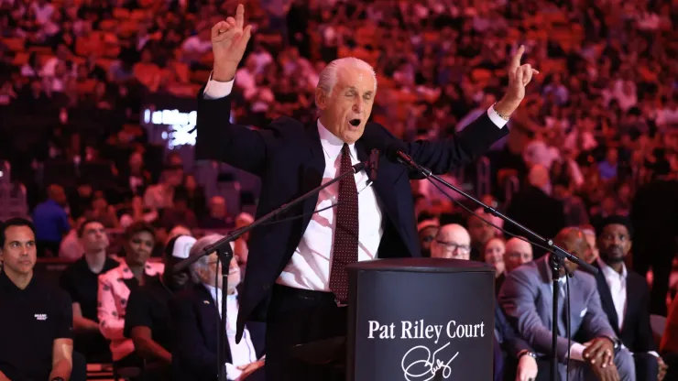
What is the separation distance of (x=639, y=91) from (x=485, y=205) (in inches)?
1071

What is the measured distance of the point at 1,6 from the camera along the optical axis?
2930 centimetres

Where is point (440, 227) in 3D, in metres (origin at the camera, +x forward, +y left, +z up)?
(14.01, -0.66, -0.24)

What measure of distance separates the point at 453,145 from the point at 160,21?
22248 mm

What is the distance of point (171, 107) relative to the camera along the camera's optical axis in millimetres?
24109

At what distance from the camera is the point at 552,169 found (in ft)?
83.1

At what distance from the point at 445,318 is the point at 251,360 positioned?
4.92 metres

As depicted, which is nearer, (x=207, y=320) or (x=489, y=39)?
(x=207, y=320)

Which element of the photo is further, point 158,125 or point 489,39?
point 489,39

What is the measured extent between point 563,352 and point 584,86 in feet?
72.6

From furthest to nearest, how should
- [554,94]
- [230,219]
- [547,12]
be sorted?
[547,12] > [554,94] > [230,219]

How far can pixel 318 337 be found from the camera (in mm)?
6598

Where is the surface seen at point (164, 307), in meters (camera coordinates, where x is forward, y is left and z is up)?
(12.37, 1.01, -0.67)

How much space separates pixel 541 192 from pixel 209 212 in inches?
194

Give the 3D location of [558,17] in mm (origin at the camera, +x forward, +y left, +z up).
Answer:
(37531, -3836, 3019)

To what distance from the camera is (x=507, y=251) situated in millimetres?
14102

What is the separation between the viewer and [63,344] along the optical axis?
1043 centimetres

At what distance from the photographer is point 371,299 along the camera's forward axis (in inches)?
229

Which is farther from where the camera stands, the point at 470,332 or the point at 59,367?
the point at 59,367

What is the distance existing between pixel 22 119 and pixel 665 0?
18307mm

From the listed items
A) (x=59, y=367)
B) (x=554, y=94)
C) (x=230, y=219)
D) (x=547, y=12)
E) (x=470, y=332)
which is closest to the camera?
(x=470, y=332)

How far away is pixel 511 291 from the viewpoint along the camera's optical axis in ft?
38.1

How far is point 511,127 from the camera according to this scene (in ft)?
86.5
